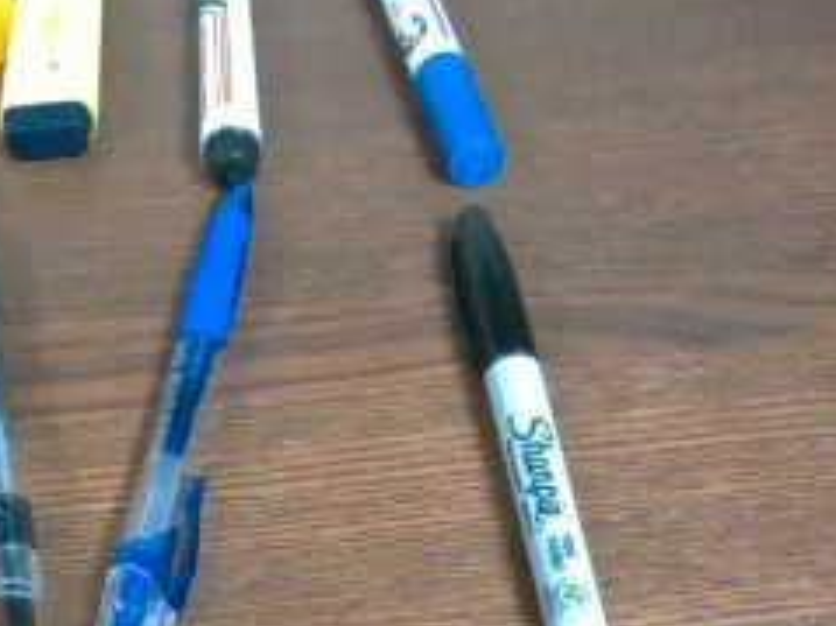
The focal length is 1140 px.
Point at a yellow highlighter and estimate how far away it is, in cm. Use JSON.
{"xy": [50, 82], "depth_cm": 30.4}
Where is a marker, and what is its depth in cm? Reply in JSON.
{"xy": [494, 316], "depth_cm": 25.3}
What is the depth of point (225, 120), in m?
0.289
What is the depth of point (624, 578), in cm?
22.6
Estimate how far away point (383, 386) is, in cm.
25.7
